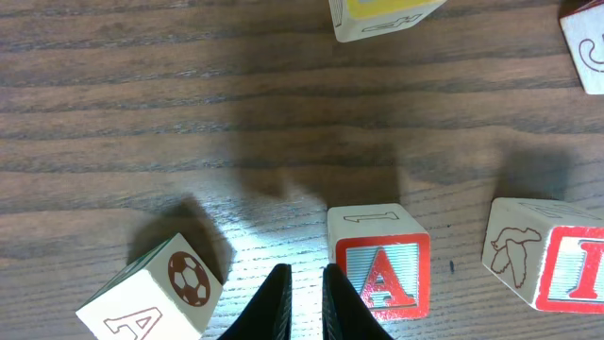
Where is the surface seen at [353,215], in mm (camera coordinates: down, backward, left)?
(16, -111, -18)

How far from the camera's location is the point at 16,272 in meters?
0.126

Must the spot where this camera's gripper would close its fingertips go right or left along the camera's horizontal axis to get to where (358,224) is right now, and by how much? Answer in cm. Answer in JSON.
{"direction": "right", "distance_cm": 1.9}

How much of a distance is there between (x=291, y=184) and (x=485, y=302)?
10.0 centimetres

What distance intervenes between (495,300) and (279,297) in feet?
0.364

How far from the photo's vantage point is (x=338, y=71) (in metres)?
0.112

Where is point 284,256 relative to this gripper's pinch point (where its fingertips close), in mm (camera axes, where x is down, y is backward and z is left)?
(2, -31, 7)

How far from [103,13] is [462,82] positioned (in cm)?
13.2

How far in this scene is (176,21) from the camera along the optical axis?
0.355 feet

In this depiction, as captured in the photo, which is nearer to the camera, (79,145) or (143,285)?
(143,285)

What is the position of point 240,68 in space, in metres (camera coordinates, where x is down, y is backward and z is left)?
(-0.037, -0.112, 0.023)

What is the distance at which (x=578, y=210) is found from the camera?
110 mm

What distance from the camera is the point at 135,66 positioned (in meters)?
0.111

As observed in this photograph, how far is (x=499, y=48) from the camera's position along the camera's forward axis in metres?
0.111

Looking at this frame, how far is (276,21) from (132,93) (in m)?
0.059

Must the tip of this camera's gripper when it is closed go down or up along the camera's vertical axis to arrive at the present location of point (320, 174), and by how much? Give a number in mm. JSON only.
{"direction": "up", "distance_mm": 32}

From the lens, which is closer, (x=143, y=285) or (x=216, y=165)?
(x=143, y=285)

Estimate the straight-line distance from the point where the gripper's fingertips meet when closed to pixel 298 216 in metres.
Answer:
0.032

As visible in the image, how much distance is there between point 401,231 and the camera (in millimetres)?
95

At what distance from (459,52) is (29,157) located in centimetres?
16.7

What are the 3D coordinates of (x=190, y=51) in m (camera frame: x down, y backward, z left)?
(-0.043, -0.110, 0.041)

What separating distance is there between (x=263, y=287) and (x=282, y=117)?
0.206 ft

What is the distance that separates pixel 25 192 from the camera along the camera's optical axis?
0.120m

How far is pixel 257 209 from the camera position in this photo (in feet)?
0.401

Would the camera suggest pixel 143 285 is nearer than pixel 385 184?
Yes
